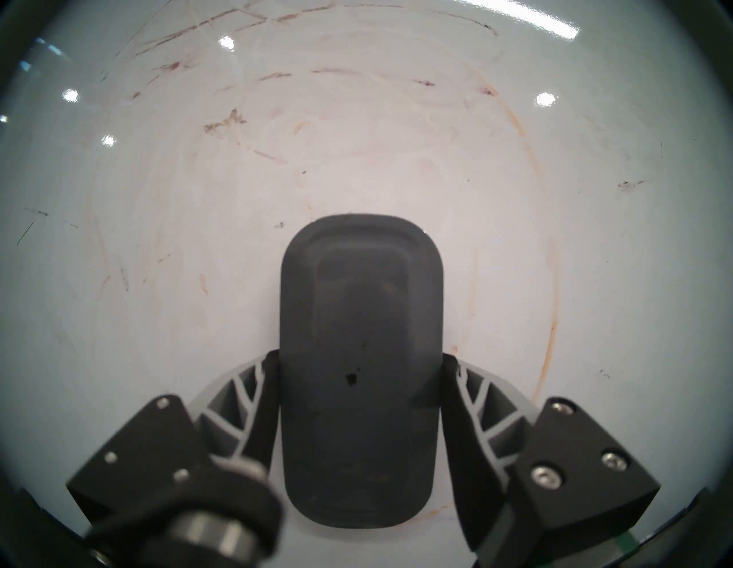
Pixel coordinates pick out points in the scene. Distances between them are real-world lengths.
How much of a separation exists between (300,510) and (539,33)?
252 mm

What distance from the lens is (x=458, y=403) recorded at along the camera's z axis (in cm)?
8.3

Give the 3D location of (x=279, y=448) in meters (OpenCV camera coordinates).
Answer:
(-0.040, 0.079, 0.124)

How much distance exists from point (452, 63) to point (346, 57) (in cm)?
5.0

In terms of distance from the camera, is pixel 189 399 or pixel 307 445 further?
pixel 189 399

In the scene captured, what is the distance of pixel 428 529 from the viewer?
0.414ft

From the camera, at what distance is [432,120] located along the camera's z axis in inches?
4.69

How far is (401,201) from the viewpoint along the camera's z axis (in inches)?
4.74

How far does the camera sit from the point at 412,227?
0.10 meters

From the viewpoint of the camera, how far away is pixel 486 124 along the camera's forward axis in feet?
0.39

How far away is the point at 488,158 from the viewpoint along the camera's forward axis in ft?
0.39

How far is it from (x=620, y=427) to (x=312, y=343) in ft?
0.57

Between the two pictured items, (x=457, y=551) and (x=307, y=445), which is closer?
(x=307, y=445)

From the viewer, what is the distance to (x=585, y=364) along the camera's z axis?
0.12 metres

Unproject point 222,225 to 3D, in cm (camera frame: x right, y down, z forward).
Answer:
(-6.3, -2.6, 12.0)

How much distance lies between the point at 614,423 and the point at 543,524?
5.55 inches

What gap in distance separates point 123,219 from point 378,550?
216 mm

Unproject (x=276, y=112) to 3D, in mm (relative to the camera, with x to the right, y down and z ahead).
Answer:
(-40, -77, 118)

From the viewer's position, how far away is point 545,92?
0.388 ft

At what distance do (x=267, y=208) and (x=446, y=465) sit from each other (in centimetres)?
14.6

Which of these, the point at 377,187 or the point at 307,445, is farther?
the point at 377,187
